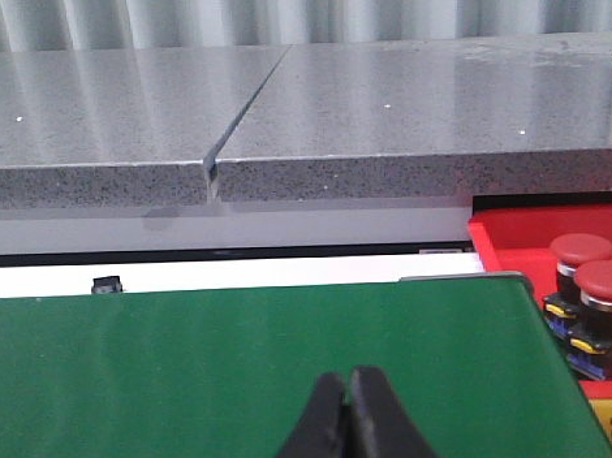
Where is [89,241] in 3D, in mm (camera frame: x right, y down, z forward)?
(-192, 11, 585)

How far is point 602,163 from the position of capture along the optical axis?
0.503 metres

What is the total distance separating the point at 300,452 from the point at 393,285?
298 mm

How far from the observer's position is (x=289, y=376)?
308mm

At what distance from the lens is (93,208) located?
1.844 feet

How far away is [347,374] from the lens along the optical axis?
0.306 m

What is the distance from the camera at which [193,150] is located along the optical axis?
0.556 metres

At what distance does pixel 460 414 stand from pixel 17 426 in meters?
0.195

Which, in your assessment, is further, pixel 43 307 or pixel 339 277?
pixel 339 277

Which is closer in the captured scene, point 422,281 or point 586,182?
point 422,281

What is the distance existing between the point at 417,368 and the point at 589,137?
0.320 meters

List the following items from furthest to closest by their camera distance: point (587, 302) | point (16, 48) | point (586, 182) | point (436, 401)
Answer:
point (16, 48)
point (586, 182)
point (587, 302)
point (436, 401)

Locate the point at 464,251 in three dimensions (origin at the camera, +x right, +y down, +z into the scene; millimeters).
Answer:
(141, 20, 563)

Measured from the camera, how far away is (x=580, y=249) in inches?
15.11

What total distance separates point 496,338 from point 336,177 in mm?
238

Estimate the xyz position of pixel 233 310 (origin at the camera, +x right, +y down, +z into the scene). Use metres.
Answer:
(-0.041, 0.046, 0.367)

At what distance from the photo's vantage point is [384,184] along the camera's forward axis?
526 millimetres

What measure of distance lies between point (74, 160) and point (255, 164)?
152 mm

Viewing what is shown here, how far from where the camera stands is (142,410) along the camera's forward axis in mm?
295

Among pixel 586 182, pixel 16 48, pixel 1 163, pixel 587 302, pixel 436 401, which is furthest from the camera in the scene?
pixel 16 48

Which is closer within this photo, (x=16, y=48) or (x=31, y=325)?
(x=31, y=325)

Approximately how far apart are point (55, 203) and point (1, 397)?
271mm

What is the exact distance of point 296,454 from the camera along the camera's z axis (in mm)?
83
